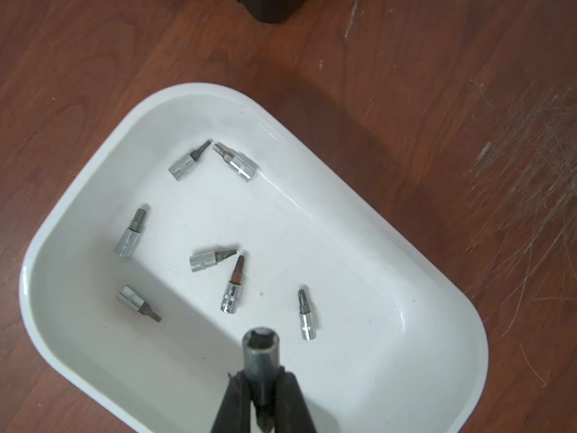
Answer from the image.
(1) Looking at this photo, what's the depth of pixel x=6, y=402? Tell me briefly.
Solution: Somewhere near 20.0cm.
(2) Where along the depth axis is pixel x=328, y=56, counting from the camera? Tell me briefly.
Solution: It's roughly 22.6cm from the lens.
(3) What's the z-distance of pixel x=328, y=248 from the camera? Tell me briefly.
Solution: The camera is 23.1cm from pixel x=328, y=248.
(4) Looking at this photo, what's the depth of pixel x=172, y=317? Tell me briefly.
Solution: It's about 21.4cm away.
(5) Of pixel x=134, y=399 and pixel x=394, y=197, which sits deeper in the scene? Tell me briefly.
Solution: I'd go with pixel x=394, y=197.
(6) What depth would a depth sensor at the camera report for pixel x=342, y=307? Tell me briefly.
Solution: Pixel x=342, y=307 sits about 23.5cm away.
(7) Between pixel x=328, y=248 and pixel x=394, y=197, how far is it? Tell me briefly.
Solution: I'd say 6.3cm.
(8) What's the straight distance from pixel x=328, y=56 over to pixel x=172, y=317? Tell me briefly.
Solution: The distance is about 21.2cm.
